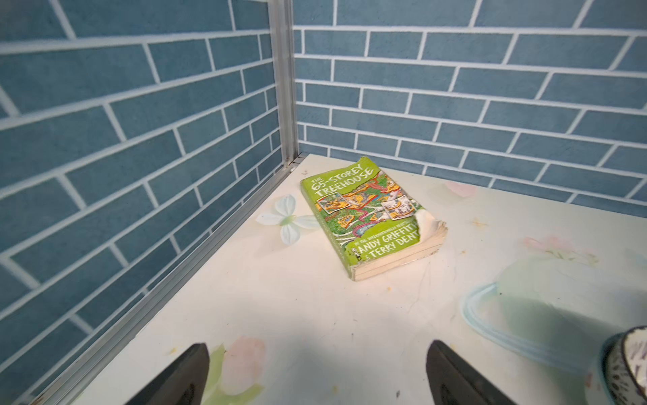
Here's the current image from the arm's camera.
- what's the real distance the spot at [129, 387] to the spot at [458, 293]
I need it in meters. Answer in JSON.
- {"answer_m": 0.332}
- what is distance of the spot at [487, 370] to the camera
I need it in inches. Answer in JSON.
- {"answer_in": 7.9}
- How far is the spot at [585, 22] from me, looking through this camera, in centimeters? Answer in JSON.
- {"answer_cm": 30.0}
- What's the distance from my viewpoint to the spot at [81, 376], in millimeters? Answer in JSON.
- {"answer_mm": 203}
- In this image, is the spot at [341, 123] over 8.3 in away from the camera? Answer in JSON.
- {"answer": true}
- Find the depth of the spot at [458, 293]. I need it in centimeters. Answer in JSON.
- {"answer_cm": 25.8}
